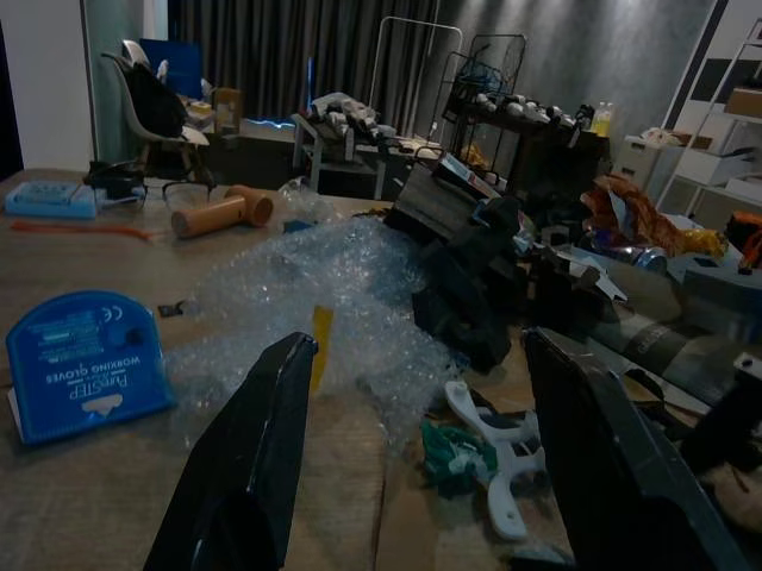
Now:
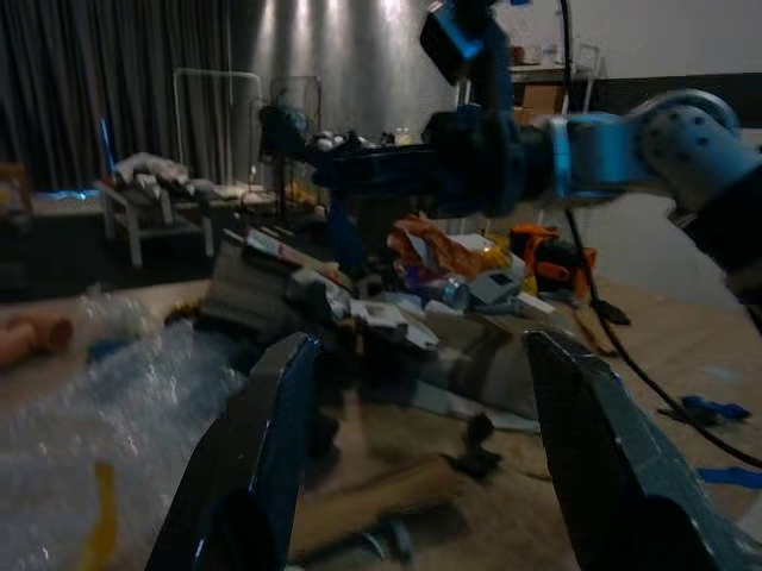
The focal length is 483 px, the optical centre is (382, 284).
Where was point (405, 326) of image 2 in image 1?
[597, 272]
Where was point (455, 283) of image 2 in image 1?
[651, 254]
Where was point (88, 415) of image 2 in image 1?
[293, 262]
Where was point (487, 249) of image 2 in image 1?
[698, 231]
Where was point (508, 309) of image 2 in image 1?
[709, 298]
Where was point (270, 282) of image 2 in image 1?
[457, 204]
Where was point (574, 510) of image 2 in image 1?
on the gripper
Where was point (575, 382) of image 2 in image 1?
on the gripper
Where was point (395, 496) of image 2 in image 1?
hidden
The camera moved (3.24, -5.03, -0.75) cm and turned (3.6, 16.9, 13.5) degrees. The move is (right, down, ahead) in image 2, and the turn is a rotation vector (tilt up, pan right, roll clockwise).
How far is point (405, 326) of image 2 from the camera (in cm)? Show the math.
Match in image 1: (597, 272)
Lens distortion: small
Without the rotation = (597, 272) rotated by (-3.6, -16.9, -13.5) degrees = (439, 272)
Shift in y = 272 - 326 = -54 px
Pixels from centre = 272 - 284 = -12 px
Depth = (focal length * move down - pixels from centre * move ahead) / shift = (483 * (-5.03) - (-12) * (-0.75)) / (-54) = (-2429.49 - 9) / (-54) = -2438.49 / (-54) = 45.2 cm
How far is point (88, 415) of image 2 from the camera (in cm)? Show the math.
Match in image 1: (293, 262)
Lens distortion: small
Without the rotation = (293, 262) rotated by (-3.6, -16.9, -13.5) degrees = (134, 333)
Shift in y = 333 - 415 = -82 px
Pixels from centre = 333 - 284 = 49 px
Depth = (focal length * move down - pixels from centre * move ahead) / shift = (483 * (-5.03) - 49 * (-0.75)) / (-82) = (-2429.49 - (-36.75)) / (-82) = -2392.74 / (-82) = 29.2 cm
